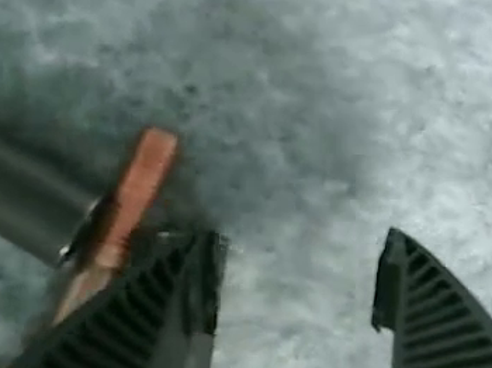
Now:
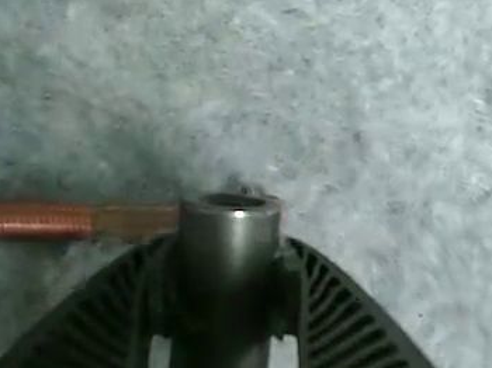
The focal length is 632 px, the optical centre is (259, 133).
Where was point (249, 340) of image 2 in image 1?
moved
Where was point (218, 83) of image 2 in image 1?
out of view
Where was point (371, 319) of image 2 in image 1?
on the gripper
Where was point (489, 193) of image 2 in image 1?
out of view
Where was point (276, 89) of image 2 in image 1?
out of view
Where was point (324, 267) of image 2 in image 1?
on the gripper
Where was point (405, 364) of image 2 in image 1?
on the gripper
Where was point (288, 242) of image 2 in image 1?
on the gripper
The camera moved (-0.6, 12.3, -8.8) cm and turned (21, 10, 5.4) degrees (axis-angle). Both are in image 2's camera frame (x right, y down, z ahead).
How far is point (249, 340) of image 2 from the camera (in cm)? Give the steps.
Same point in image 1: it moved, so can't triangulate
Estimated depth ≈ 11.7 cm
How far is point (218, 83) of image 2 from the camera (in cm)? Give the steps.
Same point in image 1: out of view, so can't triangulate
Estimated depth ≈ 18.7 cm
